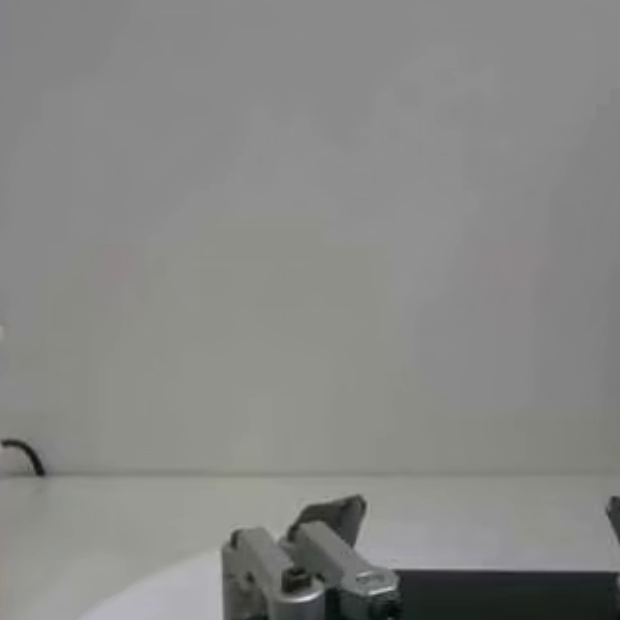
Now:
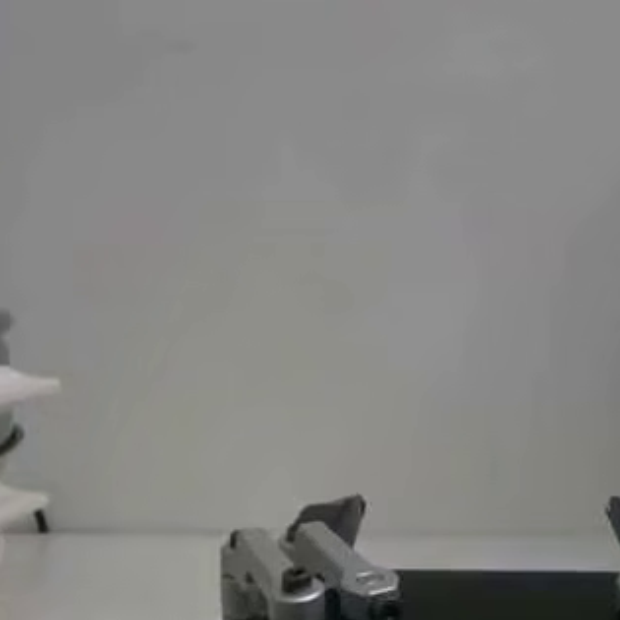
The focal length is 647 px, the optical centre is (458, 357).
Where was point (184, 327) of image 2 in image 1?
[163, 271]
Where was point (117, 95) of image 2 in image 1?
[78, 27]
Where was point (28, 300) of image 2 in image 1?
[7, 246]
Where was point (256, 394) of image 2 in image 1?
[239, 337]
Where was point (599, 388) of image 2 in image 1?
[588, 326]
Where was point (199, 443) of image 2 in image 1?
[186, 387]
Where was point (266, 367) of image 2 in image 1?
[248, 309]
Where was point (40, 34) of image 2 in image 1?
out of view
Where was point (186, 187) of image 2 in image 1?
[155, 125]
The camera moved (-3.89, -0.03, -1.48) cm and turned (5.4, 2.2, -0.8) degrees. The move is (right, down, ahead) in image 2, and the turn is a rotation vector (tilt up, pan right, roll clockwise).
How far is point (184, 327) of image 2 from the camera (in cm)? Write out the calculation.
Match in image 1: (163, 271)
Lens distortion: small
Without the rotation = (163, 271) rotated by (-5.4, -2.2, 0.8) degrees = (136, 327)
Shift in x = 136 - 184 = -48 px
Pixels from centre = 136 - 458 = -322 px
Depth = (focal length * move right - pixels from centre * move ahead) / shift = (647 * (-3.89) - (-322) * (-1.48)) / (-48) = (-2516.83 - 476.56) / (-48) = -2993.39 / (-48) = 62.4 cm
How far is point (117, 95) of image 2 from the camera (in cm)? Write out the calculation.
Match in image 1: (78, 27)
Lens distortion: small
Without the rotation = (78, 27) rotated by (-5.4, -2.2, 0.8) degrees = (65, 89)
Shift in x = 65 - 117 = -52 px
Pixels from centre = 65 - 458 = -393 px
Depth = (focal length * move right - pixels from centre * move ahead) / shift = (647 * (-3.89) - (-393) * (-1.48)) / (-52) = (-2516.83 - 581.64) / (-52) = -3098.47 / (-52) = 59.6 cm
